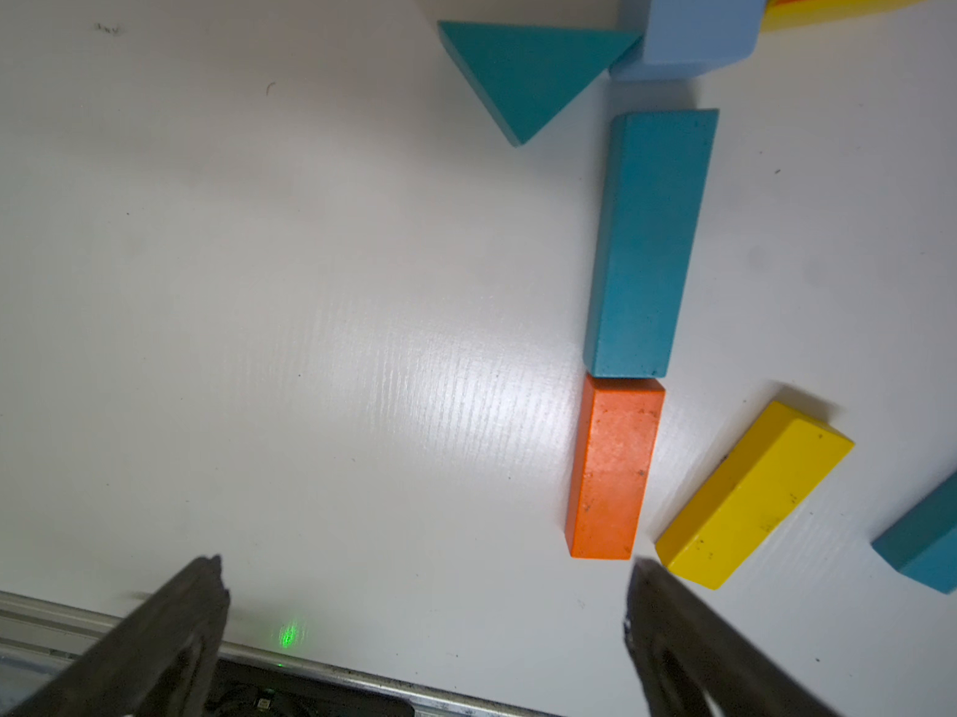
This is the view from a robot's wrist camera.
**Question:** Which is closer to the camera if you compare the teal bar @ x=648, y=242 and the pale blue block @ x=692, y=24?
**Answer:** The pale blue block.

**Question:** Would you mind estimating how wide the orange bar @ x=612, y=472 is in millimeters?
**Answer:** 32 mm.

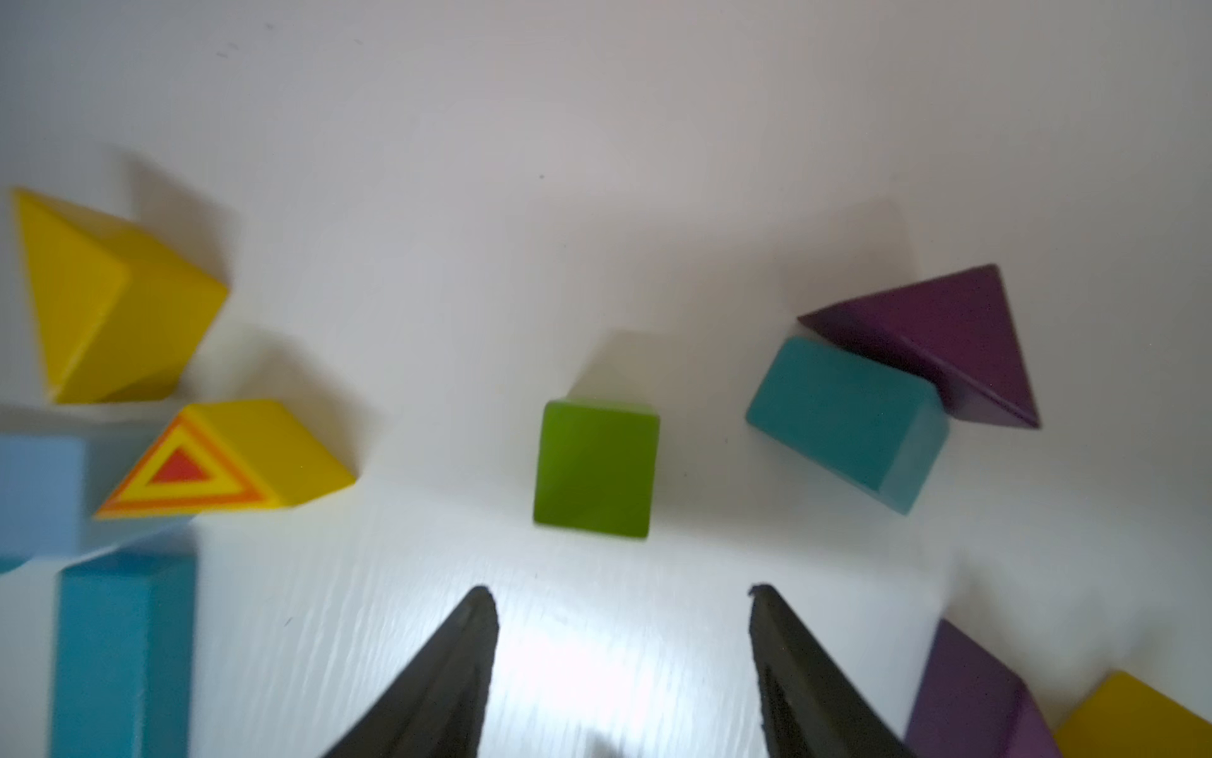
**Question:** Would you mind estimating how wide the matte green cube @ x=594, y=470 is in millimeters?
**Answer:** 30 mm.

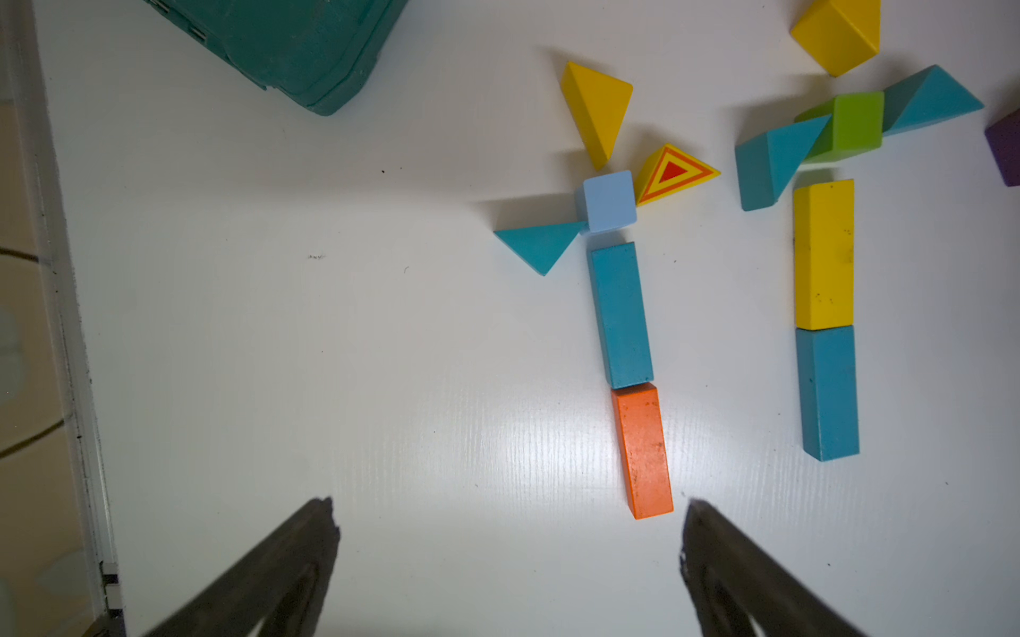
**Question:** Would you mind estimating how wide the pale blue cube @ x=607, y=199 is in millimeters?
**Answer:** 33 mm.

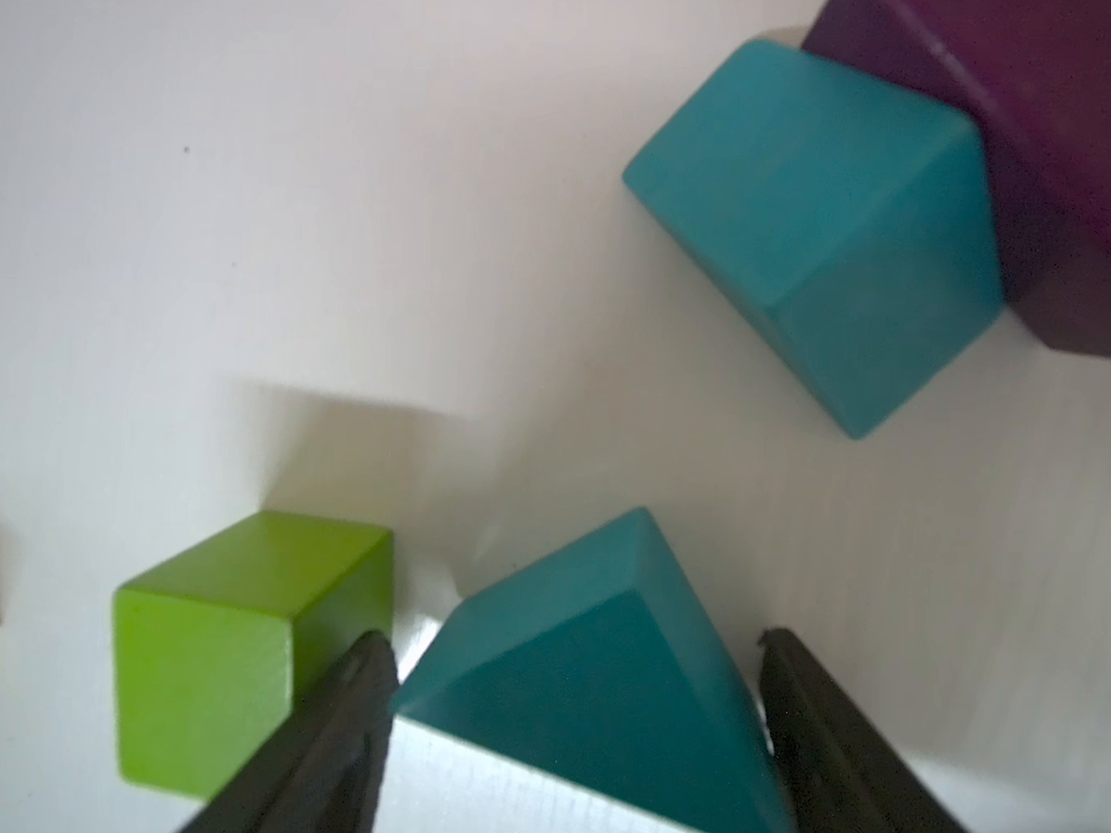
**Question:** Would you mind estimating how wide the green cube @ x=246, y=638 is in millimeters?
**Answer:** 30 mm.

